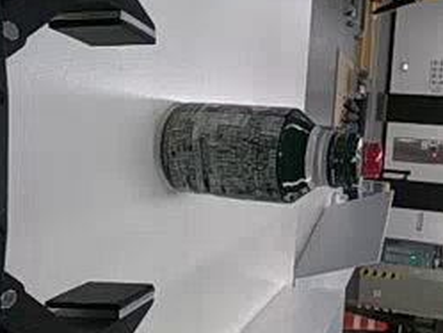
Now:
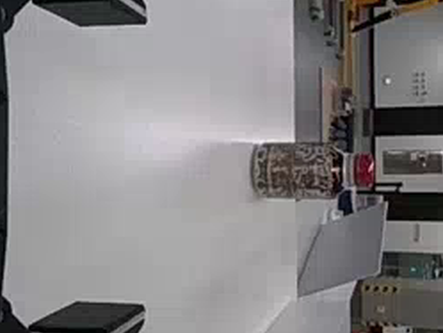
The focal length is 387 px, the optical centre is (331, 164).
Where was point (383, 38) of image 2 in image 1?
[404, 22]
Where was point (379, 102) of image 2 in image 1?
[395, 88]
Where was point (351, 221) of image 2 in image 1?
[355, 206]
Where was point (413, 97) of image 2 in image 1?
[430, 85]
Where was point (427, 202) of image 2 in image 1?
[434, 192]
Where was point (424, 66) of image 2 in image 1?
out of view
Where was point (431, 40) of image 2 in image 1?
out of view
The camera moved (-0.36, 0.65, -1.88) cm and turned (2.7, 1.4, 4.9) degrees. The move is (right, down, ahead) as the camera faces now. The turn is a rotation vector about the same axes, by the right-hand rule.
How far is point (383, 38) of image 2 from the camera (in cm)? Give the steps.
In image 1: (404, 22)
Lens distortion: small
Without the rotation = (404, 22) rotated by (-2.7, -1.4, -4.9) degrees = (382, 38)
Parallax in x = 382 − 383 = -1 px, too small to triangulate
Depth by eye ≈ 1068.4 cm
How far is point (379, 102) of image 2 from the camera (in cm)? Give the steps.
In image 1: (395, 88)
Lens distortion: small
Without the rotation = (395, 88) rotated by (-2.7, -1.4, -4.9) degrees = (379, 102)
Parallax in x = 379 − 379 = 0 px, too small to triangulate
Depth by eye ≈ 1079.2 cm
